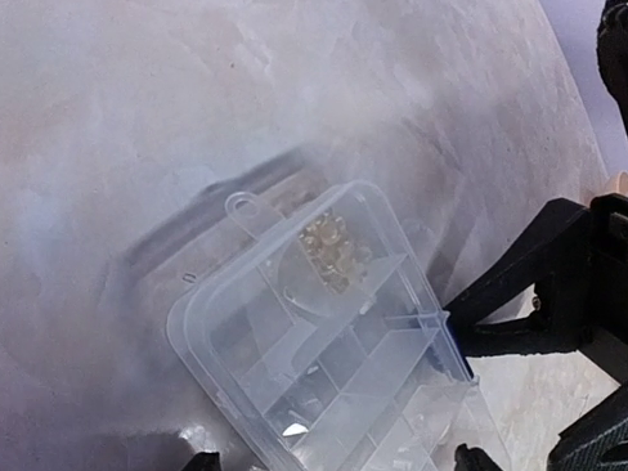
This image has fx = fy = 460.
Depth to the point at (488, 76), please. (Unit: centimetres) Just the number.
23.5
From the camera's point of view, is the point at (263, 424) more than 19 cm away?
no
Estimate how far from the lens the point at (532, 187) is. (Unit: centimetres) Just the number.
24.6
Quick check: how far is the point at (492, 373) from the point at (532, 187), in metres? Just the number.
0.121
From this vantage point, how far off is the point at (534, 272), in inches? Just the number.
5.8
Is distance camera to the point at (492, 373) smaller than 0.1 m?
no
